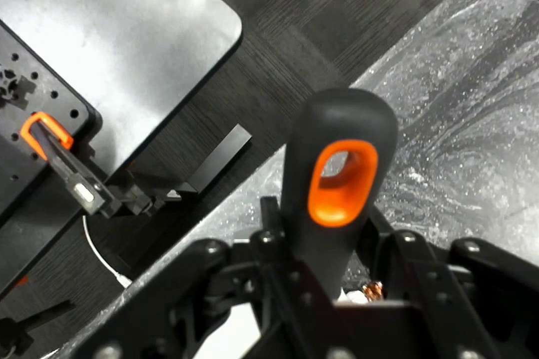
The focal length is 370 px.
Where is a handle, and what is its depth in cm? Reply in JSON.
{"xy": [344, 112], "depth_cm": 11.2}
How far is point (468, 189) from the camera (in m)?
0.327
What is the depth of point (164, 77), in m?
0.340
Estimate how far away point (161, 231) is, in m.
1.402
